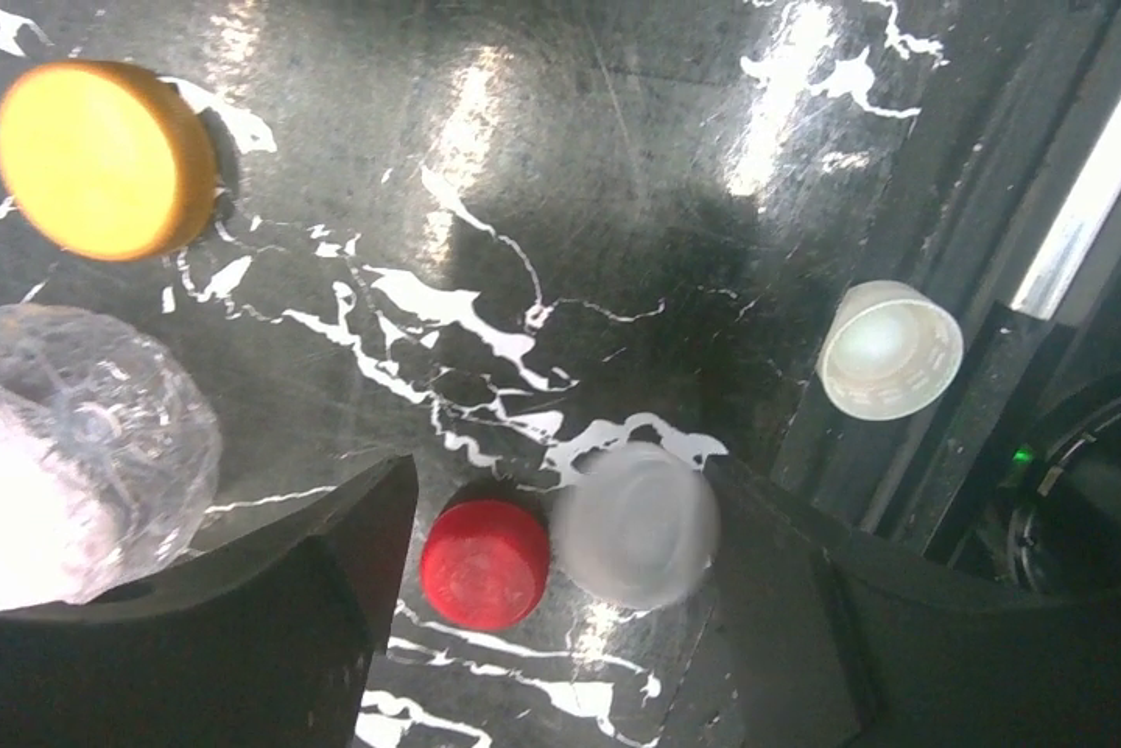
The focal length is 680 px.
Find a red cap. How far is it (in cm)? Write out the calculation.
Pixel: (486, 563)
Edges: (469, 629), (501, 497)
Span in pixels = sqrt((501 - 469)^2 + (629 - 497)^2) = 136 px
Physical span: about 3.4 cm
Distance from the camera = focal length * physical span / span in pixels = 680 * 3.4 / 136 = 17.0 cm
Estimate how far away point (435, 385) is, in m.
0.160
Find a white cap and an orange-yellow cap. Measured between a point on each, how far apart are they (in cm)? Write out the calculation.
White cap: pixel (891, 351), depth: about 15.1 cm
Orange-yellow cap: pixel (106, 156), depth: about 13.3 cm
Gap across the image: about 16.9 cm
Depth gap = 15.1 - 13.3 = 1.8 cm
Straight-line distance = sqrt(gap across the image^2 + depth gap^2) = sqrt(16.9^2 + 1.8^2) = 17.0 cm
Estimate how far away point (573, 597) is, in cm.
17.9
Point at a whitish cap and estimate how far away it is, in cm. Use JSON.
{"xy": [634, 525], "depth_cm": 17.0}
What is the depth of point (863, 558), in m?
0.085
